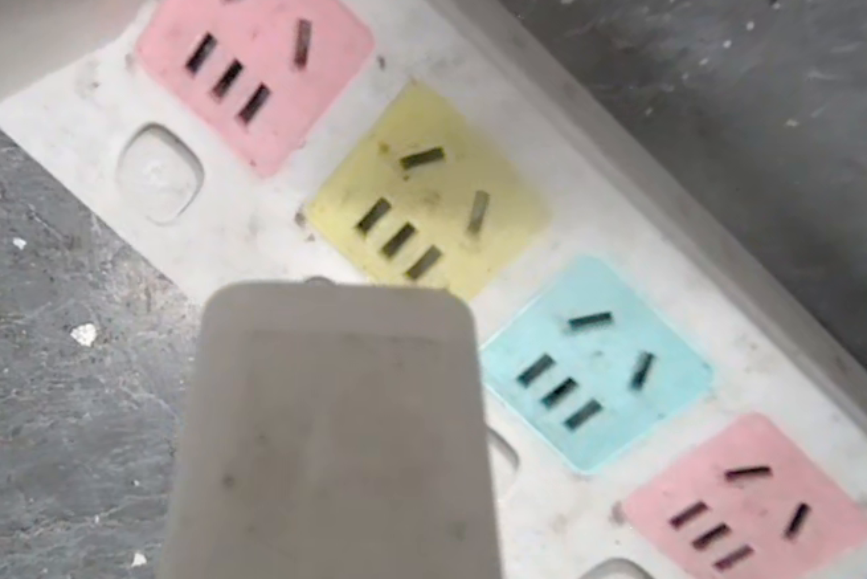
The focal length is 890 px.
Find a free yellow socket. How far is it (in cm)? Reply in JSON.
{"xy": [429, 207], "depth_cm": 16.6}
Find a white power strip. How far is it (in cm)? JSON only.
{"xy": [323, 119], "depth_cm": 16.4}
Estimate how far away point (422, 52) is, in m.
0.15
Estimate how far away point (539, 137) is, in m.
0.15
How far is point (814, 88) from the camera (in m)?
0.17
